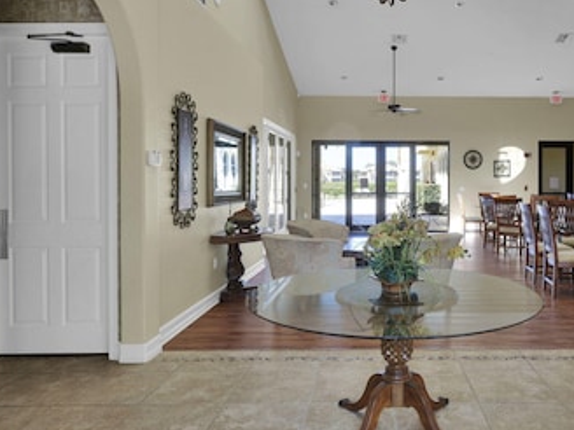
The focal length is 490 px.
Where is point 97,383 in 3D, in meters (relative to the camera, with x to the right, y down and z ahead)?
(-1.14, 1.04, 3.46)

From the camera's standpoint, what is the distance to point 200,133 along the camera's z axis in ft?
15.7

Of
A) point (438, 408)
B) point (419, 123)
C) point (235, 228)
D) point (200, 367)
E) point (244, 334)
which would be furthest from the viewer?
point (419, 123)

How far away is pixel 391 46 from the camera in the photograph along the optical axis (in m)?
8.41

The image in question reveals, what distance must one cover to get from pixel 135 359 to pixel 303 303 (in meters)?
1.84

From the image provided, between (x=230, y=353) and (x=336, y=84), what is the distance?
752cm

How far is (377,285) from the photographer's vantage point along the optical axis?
264 centimetres

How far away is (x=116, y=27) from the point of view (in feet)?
11.4

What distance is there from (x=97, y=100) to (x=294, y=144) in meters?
6.99

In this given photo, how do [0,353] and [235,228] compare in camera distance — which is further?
[235,228]

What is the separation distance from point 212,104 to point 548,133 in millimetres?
8354

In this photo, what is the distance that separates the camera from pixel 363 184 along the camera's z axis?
35.9ft

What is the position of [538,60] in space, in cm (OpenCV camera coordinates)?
(475, -293, 828)

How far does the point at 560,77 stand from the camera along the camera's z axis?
29.2 feet

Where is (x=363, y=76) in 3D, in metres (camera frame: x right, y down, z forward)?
(1.59, -2.87, 9.67)

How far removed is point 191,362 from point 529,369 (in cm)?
234

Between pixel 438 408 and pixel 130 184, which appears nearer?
pixel 438 408

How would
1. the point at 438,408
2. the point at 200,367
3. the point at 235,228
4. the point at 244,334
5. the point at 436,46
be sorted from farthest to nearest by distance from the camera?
the point at 436,46
the point at 235,228
the point at 244,334
the point at 200,367
the point at 438,408

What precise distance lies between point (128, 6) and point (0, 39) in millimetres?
938

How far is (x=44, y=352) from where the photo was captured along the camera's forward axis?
3975 mm

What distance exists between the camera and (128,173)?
370cm

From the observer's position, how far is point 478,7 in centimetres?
692

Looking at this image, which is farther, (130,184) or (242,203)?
(242,203)
